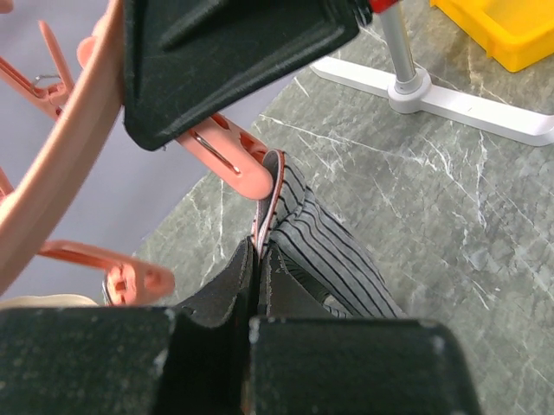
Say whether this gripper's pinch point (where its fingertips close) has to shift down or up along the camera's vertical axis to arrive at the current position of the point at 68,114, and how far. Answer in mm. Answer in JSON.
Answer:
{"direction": "up", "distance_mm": 46}

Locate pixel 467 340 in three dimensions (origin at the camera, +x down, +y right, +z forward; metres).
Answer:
(0.128, 0.188, 0.330)

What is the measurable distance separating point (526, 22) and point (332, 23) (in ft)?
1.698

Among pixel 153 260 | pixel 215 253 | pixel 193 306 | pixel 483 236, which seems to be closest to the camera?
pixel 193 306

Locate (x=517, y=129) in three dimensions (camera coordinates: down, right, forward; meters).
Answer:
(-0.090, 0.270, 0.374)

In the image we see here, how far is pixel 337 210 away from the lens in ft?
1.499

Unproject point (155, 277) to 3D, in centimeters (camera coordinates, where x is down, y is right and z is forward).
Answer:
(3.0, -5.3, 14.8)

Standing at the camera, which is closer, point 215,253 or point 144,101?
point 144,101

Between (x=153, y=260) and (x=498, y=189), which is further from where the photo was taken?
(x=153, y=260)

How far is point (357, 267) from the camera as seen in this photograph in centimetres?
18.4

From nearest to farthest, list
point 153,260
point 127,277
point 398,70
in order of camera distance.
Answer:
point 127,277, point 398,70, point 153,260

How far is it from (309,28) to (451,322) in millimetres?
345

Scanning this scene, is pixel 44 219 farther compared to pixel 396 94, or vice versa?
pixel 396 94

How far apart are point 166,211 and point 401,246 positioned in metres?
0.405

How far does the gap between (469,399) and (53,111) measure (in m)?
0.211

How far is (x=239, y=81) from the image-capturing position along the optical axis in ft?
0.335

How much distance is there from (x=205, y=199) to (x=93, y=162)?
1.551ft

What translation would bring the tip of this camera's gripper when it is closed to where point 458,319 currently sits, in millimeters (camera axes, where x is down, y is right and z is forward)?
(94, 191, 191)

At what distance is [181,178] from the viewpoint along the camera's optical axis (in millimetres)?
590

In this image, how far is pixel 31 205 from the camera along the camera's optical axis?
0.323 feet

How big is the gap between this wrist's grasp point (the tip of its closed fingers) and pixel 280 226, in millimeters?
13

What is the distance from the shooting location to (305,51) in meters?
0.089

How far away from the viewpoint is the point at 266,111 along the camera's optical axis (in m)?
0.606

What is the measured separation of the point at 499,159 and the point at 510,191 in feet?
0.140

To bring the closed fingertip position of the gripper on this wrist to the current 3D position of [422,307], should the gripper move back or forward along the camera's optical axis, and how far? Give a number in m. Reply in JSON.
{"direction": "forward", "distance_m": 0.210}

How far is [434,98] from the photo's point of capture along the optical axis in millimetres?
440

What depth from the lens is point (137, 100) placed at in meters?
0.108
